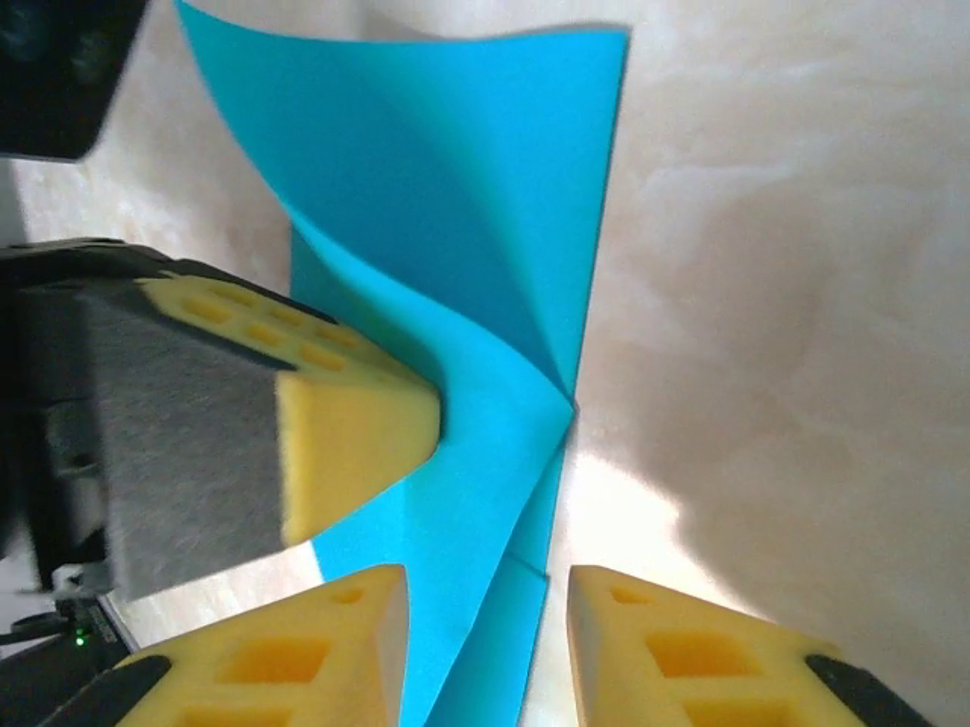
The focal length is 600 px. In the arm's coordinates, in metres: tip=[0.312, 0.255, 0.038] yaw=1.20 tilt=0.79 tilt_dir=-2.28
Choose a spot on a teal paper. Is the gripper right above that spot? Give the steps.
Teal paper: pixel (435, 170)
Spot straight below the gripper: (590, 533)
Offset right in the picture ≈ -0.039 m
Offset up in the picture ≈ 0.069 m
Picture right, in the arm's axes = (cos(yaw), sin(yaw)) = (cos(1.20), sin(1.20)) = (0.362, 0.932)
Picture up, in the arm's axes = (-sin(yaw), cos(yaw)) = (-0.932, 0.362)
Move = offset right × picture right + offset up × picture up = -0.039 × (0.362, 0.932) + 0.069 × (-0.932, 0.362) = (-0.078, -0.011) m
Goal = tip + move = (0.312, 0.255) + (-0.078, -0.011) = (0.234, 0.244) m
Distance to move = √((-0.078)² + (-0.011)²) = 0.079 m
Lined up (within 0.02 m)? 0.079 ≥ 0.02, so no
